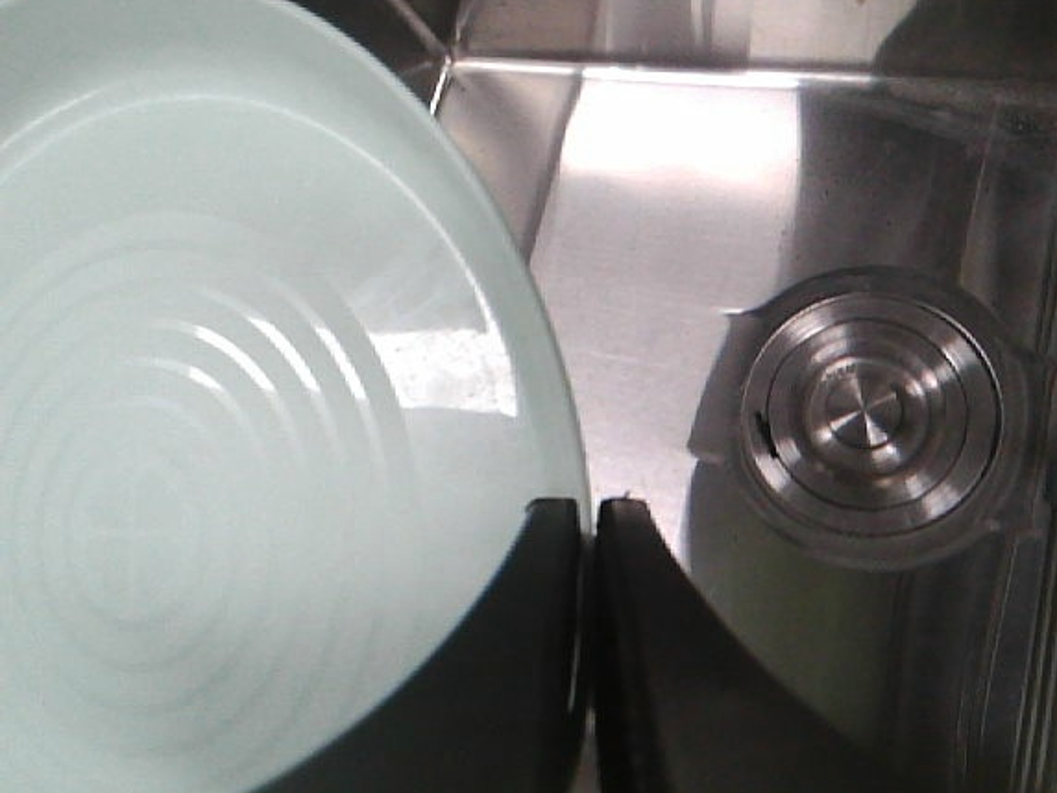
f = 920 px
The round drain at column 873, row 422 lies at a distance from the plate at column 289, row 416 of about 0.321 meters.
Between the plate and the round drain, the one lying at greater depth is the round drain.
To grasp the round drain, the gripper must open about 0.115 meters.
